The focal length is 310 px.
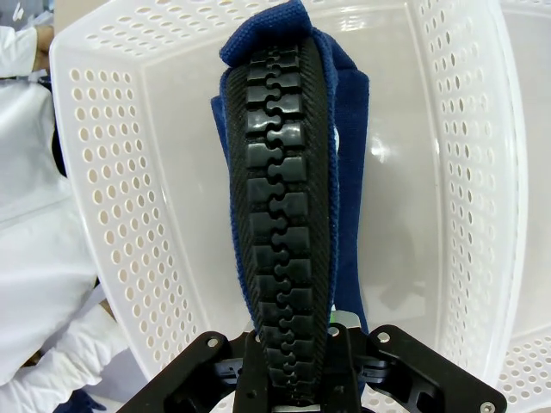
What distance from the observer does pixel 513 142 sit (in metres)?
0.099

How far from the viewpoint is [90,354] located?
1.093 ft

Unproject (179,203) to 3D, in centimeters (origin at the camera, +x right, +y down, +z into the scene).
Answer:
(-6.8, -0.5, 20.9)

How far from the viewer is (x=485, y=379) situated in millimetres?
134

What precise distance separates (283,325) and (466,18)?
0.147m

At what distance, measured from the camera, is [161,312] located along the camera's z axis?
19.3cm

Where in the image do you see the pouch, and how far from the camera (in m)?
(280, 216), 0.065 m

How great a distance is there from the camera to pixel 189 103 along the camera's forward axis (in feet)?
0.624

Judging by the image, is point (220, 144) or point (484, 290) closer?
point (484, 290)

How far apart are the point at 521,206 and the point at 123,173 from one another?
210 mm

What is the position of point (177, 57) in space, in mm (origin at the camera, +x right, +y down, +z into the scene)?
(-66, -102, 182)

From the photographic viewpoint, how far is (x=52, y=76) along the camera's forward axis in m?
0.124

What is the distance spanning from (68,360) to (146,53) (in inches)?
14.84

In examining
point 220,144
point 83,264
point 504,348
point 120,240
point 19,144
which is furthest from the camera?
point 83,264

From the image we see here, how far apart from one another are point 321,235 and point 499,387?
0.222 m

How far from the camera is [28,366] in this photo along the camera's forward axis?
0.274 m

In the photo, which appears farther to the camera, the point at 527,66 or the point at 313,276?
the point at 527,66

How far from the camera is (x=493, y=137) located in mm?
112
